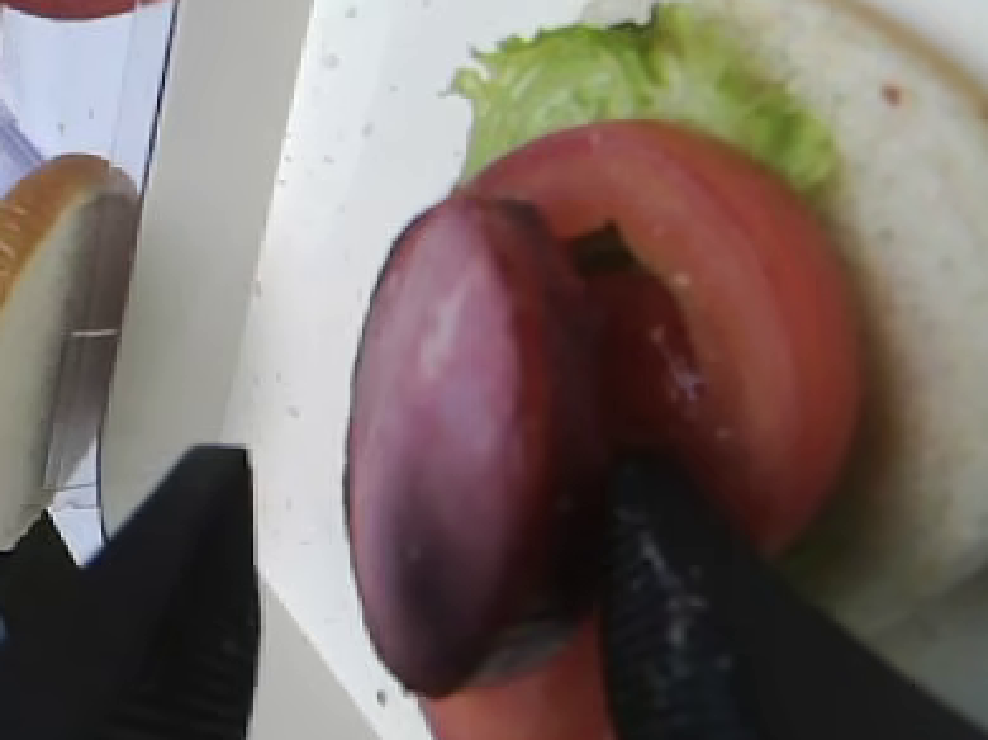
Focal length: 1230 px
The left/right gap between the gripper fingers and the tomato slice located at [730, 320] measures 1.2 in to the right.
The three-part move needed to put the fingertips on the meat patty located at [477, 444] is 0.2 in to the right, 0.5 in up and 0.1 in back.
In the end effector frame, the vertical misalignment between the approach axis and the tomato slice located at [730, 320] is 0.8 in up.
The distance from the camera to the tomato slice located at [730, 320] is 4.7 in.
